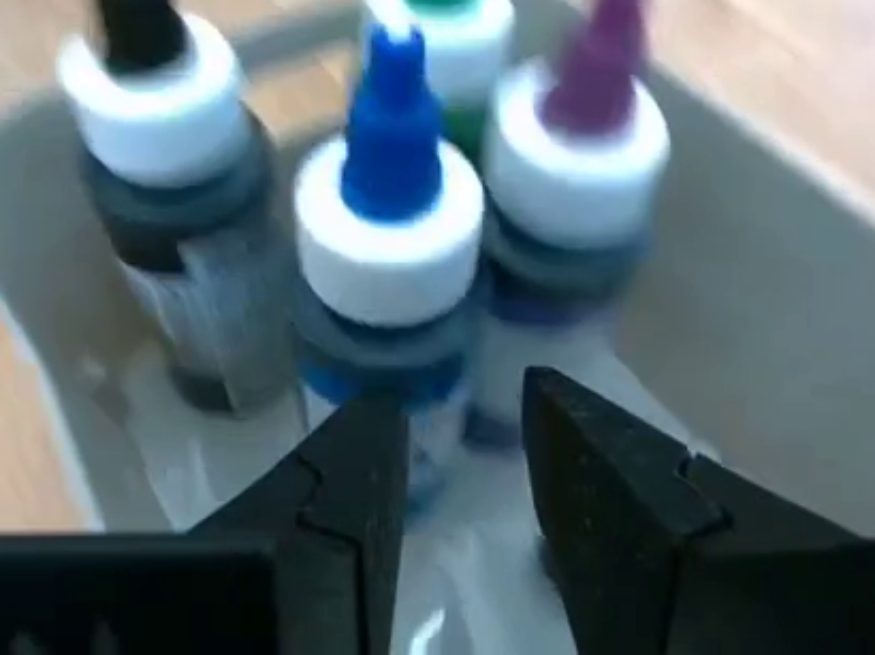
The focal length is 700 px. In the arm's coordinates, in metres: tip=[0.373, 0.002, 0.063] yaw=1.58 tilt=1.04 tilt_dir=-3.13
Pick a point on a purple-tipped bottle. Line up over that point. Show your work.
Purple-tipped bottle: pixel (575, 161)
Spot straight below the gripper: (443, 540)
Gap right in the picture ≈ 0.015 m
Gap up in the picture ≈ 0.025 m
Picture right, in the arm's axes = (cos(yaw), sin(yaw)) = (cos(1.58), sin(1.58)) = (-0.009, 1.000)
Picture up, in the arm's axes = (-sin(yaw), cos(yaw)) = (-1.000, -0.009)
Move = gap right × picture right + gap up × picture up = 0.015 × (-0.009, 1.000) + 0.025 × (-1.000, -0.009) = (-0.025, 0.015) m
New position = tip + move = (0.373, 0.002) + (-0.025, 0.015) = (0.348, 0.017) m
Distance to move = √((-0.025)² + 0.015²) = 0.029 m
Already lined up (within 0.02 m)? 0.029 ≥ 0.02, so no
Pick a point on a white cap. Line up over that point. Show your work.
White cap: pixel (389, 272)
Spot straight below the gripper: (443, 540)
Gap right in the picture ≈ -0.012 m
Gap up in the picture ≈ 0.007 m
Picture right, in the arm's axes = (cos(yaw), sin(yaw)) = (cos(1.58), sin(1.58)) = (-0.009, 1.000)
Picture up, in the arm's axes = (-sin(yaw), cos(yaw)) = (-1.000, -0.009)
Move = gap right × picture right + gap up × picture up = -0.012 × (-0.009, 1.000) + 0.007 × (-1.000, -0.009) = (-0.007, -0.012) m
New position = tip + move = (0.373, 0.002) + (-0.007, -0.012) = (0.366, -0.010) m
Distance to move = √((-0.007)² + (-0.012)²) = 0.014 m
Already lined up (within 0.02 m)? 0.014 < 0.02, so yes
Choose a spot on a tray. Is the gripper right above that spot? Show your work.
Tray: pixel (816, 355)
Spot straight below the gripper: (443, 540)
Gap right in the picture ≈ 0.072 m
Gap up in the picture ≈ 0.020 m
Picture right, in the arm's axes = (cos(yaw), sin(yaw)) = (cos(1.58), sin(1.58)) = (-0.009, 1.000)
Picture up, in the arm's axes = (-sin(yaw), cos(yaw)) = (-1.000, -0.009)
Move = gap right × picture right + gap up × picture up = 0.072 × (-0.009, 1.000) + 0.020 × (-1.000, -0.009) = (-0.021, 0.072) m
New position = tip + move = (0.373, 0.002) + (-0.021, 0.072) = (0.352, 0.074) m
Distance to move = √((-0.021)² + 0.072²) = 0.075 m
Lined up (within 0.02 m)? 0.075 ≥ 0.02, so no
